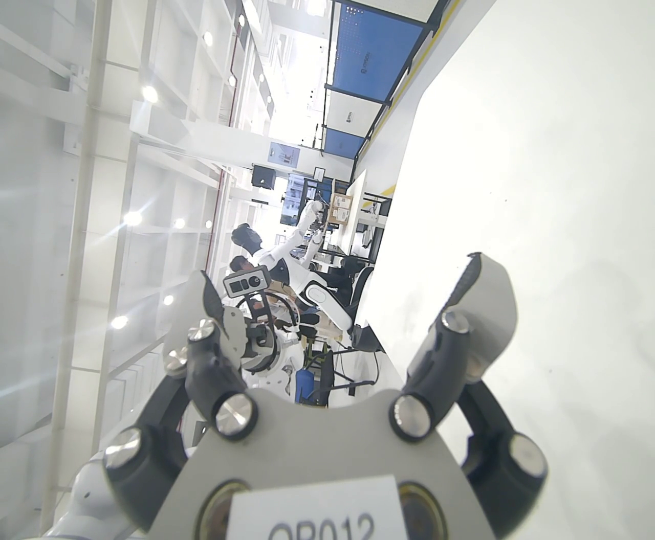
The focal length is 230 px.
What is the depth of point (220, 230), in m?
5.018
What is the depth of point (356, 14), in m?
2.408
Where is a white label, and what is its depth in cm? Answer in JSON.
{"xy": [362, 509], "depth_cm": 4.5}
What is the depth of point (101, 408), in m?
3.354
